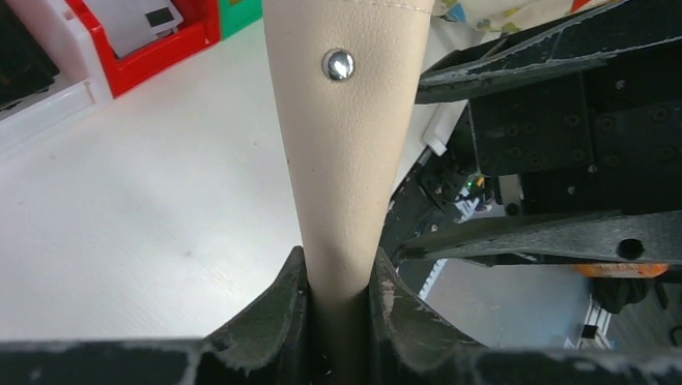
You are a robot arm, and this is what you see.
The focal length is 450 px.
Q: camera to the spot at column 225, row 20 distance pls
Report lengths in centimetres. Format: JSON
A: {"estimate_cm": 42.8}
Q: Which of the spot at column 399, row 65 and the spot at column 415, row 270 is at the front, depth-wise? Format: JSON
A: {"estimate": "spot at column 399, row 65"}
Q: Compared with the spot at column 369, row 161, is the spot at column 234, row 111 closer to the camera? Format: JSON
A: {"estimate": false}
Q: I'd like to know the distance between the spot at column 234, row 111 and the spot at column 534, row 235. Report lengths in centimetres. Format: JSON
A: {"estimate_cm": 37.6}
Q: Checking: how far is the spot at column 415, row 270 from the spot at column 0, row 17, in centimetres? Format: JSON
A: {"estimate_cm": 49.8}
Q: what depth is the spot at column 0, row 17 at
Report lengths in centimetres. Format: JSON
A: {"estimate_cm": 34.2}
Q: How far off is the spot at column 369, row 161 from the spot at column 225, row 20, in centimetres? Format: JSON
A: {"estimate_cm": 38.4}
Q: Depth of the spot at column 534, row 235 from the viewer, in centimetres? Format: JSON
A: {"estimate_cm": 15.4}
